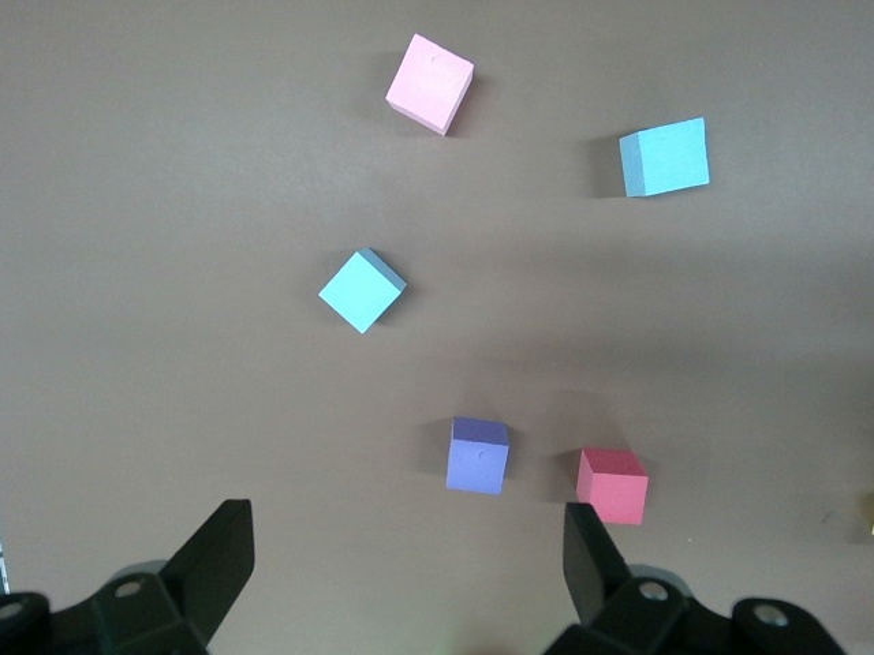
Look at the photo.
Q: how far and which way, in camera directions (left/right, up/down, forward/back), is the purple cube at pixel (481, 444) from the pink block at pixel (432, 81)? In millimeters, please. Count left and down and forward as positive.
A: -51, +349, +85
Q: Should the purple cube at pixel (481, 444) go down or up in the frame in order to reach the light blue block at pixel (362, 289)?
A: up
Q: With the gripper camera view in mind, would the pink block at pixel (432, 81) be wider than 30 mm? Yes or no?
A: Yes.
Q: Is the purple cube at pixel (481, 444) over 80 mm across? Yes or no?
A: No.
